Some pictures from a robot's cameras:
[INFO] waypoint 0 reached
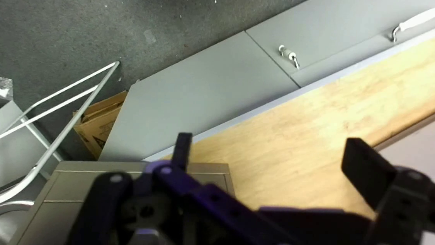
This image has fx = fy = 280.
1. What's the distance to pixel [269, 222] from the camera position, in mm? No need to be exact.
Approx. 79 millimeters.
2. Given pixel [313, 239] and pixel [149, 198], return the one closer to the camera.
Pixel [313, 239].
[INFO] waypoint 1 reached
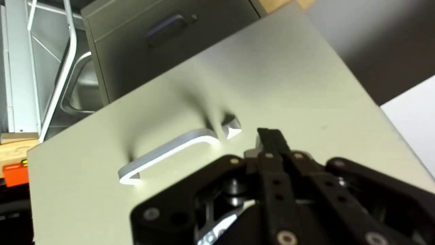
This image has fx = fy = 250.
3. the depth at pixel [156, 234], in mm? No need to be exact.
Approx. 81 millimeters.
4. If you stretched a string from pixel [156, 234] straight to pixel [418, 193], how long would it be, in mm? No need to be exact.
Approx. 101 millimeters.
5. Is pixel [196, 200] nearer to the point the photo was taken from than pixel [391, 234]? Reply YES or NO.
NO.
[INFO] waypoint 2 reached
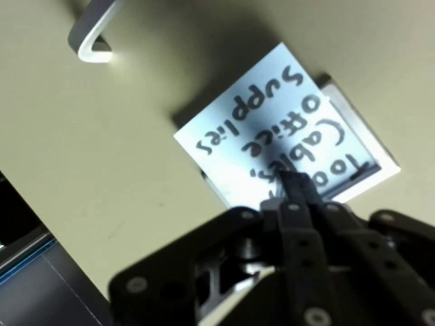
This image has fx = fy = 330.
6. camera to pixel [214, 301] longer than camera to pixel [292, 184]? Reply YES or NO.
NO.
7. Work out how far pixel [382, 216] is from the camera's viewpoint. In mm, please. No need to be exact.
Approx. 118 millimeters.
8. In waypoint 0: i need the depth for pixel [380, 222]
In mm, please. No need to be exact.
Approx. 80 millimeters.
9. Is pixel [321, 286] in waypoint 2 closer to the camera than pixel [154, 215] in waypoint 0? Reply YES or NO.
YES.
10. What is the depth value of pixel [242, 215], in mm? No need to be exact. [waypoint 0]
Approx. 84 millimeters.
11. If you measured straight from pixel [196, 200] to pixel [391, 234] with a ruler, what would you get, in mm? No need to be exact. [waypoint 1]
Approx. 62 millimeters.
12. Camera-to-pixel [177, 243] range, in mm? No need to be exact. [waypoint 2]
Approx. 103 millimeters.
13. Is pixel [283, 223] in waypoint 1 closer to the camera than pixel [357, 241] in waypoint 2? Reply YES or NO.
YES.
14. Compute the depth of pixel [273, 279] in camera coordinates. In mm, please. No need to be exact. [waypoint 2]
Approx. 91 millimeters.
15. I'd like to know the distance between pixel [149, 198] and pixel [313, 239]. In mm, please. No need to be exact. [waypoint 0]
Approx. 61 millimeters.
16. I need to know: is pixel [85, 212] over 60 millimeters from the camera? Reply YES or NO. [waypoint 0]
YES.
